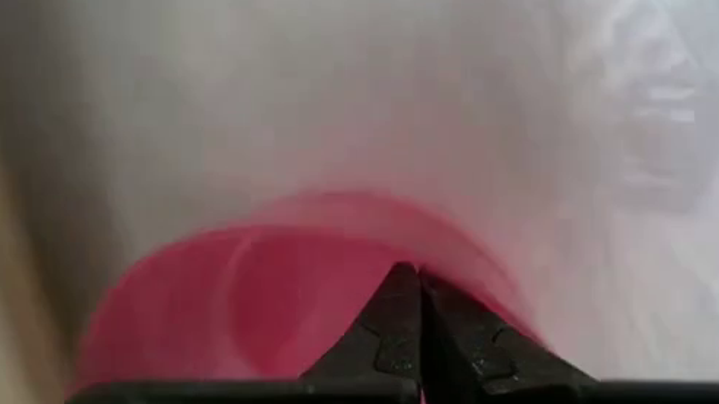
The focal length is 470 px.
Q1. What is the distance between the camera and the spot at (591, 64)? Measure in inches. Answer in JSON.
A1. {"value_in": 4.5}

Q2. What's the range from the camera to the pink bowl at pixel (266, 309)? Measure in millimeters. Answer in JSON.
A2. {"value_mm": 151}

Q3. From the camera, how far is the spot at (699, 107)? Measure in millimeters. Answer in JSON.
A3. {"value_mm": 111}

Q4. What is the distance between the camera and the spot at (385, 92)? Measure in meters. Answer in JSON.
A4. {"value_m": 0.129}

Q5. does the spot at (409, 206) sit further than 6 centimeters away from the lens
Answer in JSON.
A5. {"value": true}

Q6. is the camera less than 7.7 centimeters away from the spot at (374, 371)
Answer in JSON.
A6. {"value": true}

